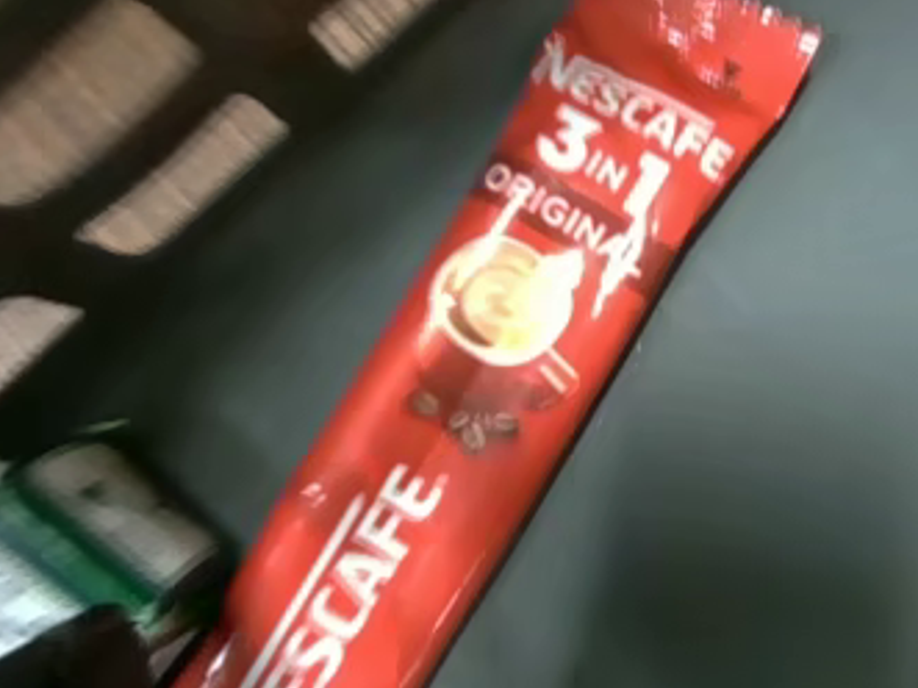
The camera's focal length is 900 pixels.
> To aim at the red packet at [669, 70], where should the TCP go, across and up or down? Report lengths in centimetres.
Right: 1.4 cm; up: 4.9 cm.
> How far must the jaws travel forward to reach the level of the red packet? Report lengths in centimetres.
6.4 cm.
